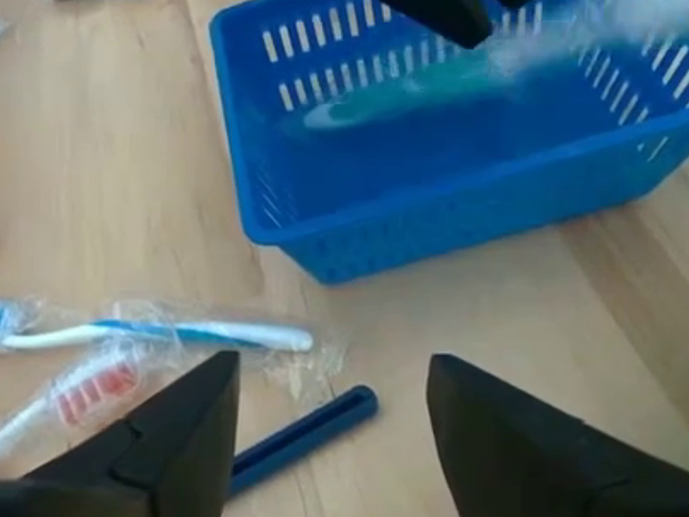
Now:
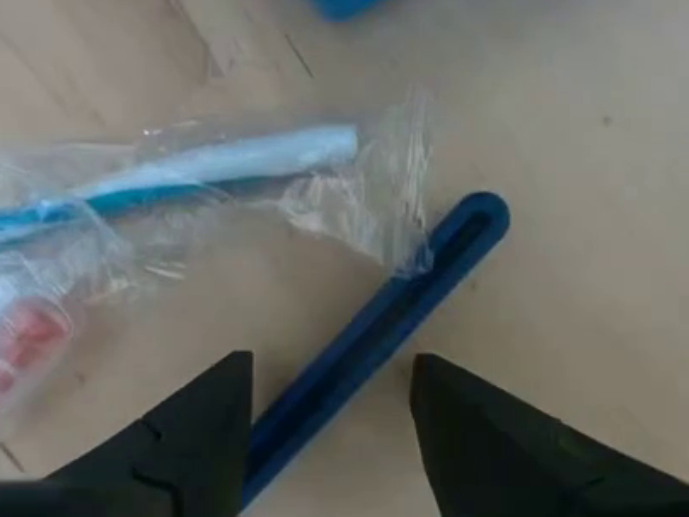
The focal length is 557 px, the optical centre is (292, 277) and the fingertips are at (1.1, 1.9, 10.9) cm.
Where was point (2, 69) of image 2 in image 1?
[167, 263]
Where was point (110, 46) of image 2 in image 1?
[219, 268]
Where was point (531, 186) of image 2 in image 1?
[393, 392]
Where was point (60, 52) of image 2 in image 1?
[196, 263]
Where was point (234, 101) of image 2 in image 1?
[265, 306]
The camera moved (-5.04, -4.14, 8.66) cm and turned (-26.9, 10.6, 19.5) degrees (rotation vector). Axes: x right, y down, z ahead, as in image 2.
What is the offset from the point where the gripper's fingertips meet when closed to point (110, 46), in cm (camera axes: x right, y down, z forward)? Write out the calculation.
Same point in image 1: (219, 268)
Lens distortion: small
Without the rotation = (219, 268) rotated by (26.9, -10.6, -19.5) degrees = (47, 32)
Parallax in x = 47 - 110 = -63 px
Pixels from centre = 47 - 292 = -245 px
Depth = (focal length * move right - pixels from centre * move ahead) / parallax = (557 * (-5.04) - (-245) * 8.66) / (-63) = (-2807.28 - (-2121.7)) / (-63) = -685.58 / (-63) = 10.9 cm
Right of the camera = (x - centre x) * depth / focal length = (110 - 292) * 10.9 / 557 = -3.6 cm
Down from the camera = (y - centre y) * depth / focal length = (46 - 277) * 10.9 / 557 = -4.5 cm
From the fingertips = (right, down, depth) - fingertips = (-3.6, -4.5, 10.9) - (1.1, 1.9, 10.9) = (-4.7, -6.4, 0.0) cm
Is that point where the fingertips would close? no
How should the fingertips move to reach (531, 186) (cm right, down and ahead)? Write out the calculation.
Same point in image 1: (393, 392)
Lens distortion: small
Without the rotation = (393, 392) rotated by (26.9, -10.6, -19.5) degrees = (278, 107)
Parallax in x = 278 - 531 = -253 px
Pixels from centre = 278 - 292 = -14 px
Depth = (focal length * move right - pixels from centre * move ahead) / parallax = (557 * (-5.04) - (-14) * 8.66) / (-253) = (-2807.28 - (-121.24)) / (-253) = -2686.04 / (-253) = 10.6 cm
Right of the camera = (x - centre x) * depth / focal length = (531 - 292) * 10.6 / 557 = 4.5 cm
Down from the camera = (y - centre y) * depth / focal length = (186 - 277) * 10.6 / 557 = -1.7 cm
From the fingertips = (right, down, depth) - fingertips = (4.5, -1.7, 10.6) - (1.1, 1.9, 10.9) = (3.4, -3.6, -0.3) cm
Is that point where the fingertips would close? no
